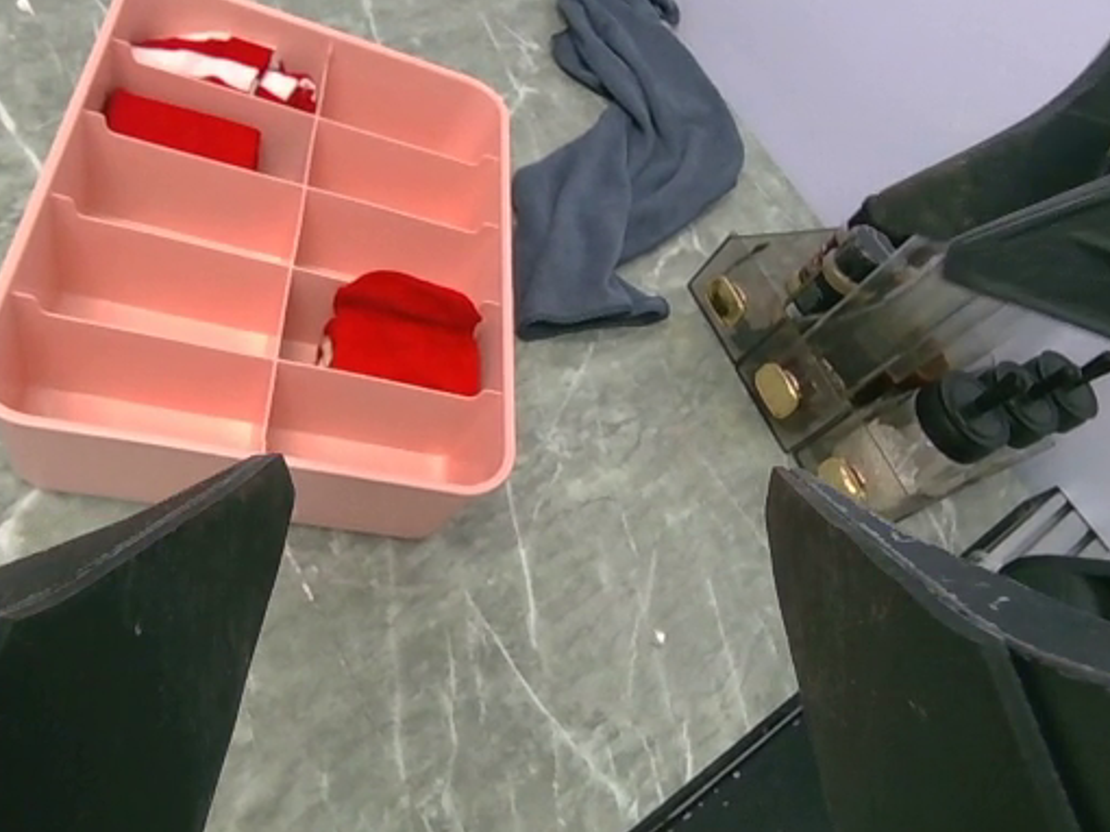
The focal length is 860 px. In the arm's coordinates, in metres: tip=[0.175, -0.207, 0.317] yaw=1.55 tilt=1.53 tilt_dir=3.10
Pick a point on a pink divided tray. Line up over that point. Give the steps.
Pink divided tray: pixel (159, 308)
Where the gripper would land: (235, 796)
Offset right in the picture ≈ -0.098 m
Offset up in the picture ≈ 0.233 m
Picture right, in the arm's axes = (cos(yaw), sin(yaw)) = (cos(1.55), sin(1.55)) = (0.021, 1.000)
Picture up, in the arm's axes = (-sin(yaw), cos(yaw)) = (-1.000, 0.021)
Move = offset right × picture right + offset up × picture up = -0.098 × (0.021, 1.000) + 0.233 × (-1.000, 0.021) = (-0.235, -0.093) m
New position = tip + move = (0.175, -0.207) + (-0.235, -0.093) = (-0.060, -0.300) m
Distance to move = √((-0.235)² + (-0.093)²) = 0.253 m
Lined up before the move (within 0.02 m)? 0.253 ≥ 0.02, so no
